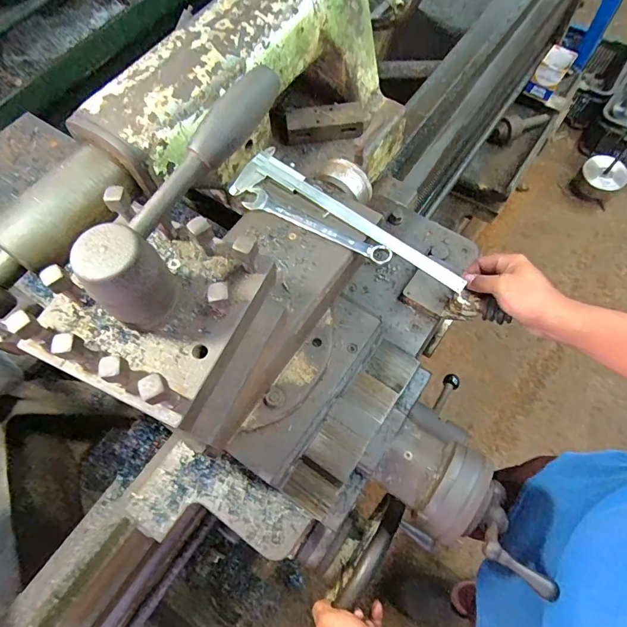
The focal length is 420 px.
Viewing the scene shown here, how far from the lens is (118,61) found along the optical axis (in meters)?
1.93

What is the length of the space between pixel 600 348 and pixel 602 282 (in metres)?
1.42

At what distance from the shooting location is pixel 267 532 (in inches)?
17.80

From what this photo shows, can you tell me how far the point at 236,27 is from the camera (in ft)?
1.48

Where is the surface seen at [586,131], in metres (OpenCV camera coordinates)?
(1.146, -0.766, 1.755)

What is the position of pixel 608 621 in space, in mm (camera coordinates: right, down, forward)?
(226, 236, 320)

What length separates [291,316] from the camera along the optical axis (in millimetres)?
429

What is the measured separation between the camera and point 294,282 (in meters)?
0.44

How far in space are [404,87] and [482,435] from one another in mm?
1088

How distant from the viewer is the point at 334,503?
0.46 metres

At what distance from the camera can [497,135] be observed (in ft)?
4.11

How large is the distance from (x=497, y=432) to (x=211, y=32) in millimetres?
1388

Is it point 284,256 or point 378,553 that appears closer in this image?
point 284,256

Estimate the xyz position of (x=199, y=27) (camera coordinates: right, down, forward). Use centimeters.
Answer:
(-12.4, -31.1, 45.3)

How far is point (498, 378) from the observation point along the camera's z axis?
1454 millimetres

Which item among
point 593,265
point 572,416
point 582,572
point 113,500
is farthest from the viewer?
point 593,265

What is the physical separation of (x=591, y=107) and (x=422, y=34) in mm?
1196

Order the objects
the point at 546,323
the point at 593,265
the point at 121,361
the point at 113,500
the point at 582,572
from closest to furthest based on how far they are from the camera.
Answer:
the point at 121,361 < the point at 582,572 < the point at 546,323 < the point at 113,500 < the point at 593,265

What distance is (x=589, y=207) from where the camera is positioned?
5.691 ft

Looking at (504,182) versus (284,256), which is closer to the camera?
(284,256)

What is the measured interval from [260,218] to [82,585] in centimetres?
45.8

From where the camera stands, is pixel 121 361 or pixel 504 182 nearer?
pixel 121 361

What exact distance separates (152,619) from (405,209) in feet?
3.01
